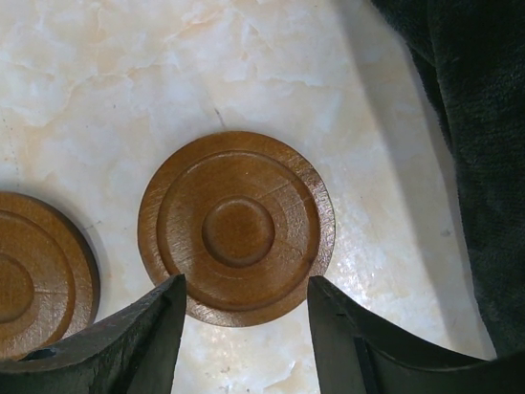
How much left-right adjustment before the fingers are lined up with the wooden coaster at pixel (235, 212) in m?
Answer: Left: 0.008 metres
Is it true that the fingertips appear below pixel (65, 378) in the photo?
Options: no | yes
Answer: no
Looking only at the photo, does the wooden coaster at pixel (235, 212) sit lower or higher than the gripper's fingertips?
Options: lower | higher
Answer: higher
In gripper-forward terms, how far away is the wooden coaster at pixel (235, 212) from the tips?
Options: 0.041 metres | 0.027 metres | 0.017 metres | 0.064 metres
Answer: 0.064 metres
